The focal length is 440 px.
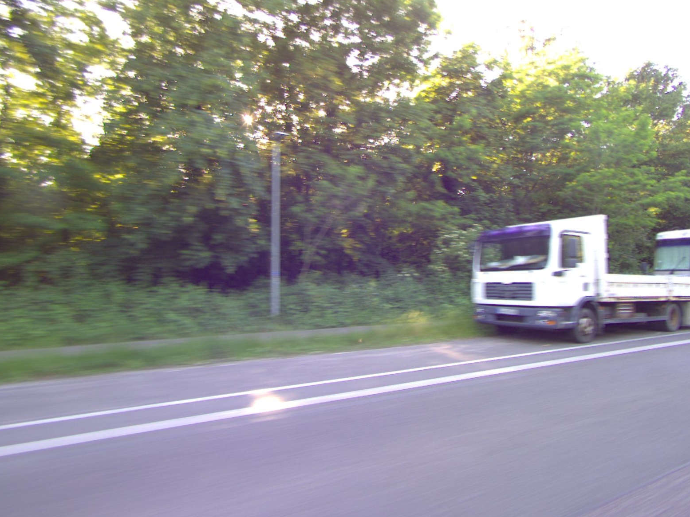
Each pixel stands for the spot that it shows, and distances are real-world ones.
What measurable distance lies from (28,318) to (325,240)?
906 centimetres

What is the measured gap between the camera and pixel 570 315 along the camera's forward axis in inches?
381

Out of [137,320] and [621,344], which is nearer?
[621,344]

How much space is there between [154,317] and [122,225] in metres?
4.65

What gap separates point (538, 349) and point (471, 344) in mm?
1239

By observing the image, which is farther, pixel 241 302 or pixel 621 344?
pixel 241 302

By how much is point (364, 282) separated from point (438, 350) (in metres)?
8.15

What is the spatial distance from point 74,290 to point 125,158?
427cm

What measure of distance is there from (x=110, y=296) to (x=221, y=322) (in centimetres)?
328

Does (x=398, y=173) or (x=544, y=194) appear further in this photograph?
(x=544, y=194)

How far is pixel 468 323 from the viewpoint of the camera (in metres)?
11.2

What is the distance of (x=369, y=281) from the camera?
1558 centimetres

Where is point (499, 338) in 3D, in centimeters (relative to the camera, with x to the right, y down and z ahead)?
(345, 172, 989)

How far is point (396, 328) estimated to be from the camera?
10334 millimetres

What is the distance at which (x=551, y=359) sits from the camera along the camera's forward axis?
7.46 meters

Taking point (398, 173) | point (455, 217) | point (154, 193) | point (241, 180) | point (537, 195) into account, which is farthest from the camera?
point (537, 195)

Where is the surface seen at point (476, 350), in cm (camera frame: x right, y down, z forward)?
(248, 167, 835)

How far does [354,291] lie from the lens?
1518cm

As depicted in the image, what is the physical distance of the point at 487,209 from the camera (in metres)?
23.6

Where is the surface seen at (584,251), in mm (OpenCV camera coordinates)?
(5447, -159, 10164)

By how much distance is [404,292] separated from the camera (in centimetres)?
1587

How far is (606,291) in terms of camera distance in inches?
406

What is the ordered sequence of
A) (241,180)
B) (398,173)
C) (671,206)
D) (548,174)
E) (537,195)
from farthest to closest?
(671,206)
(548,174)
(537,195)
(398,173)
(241,180)
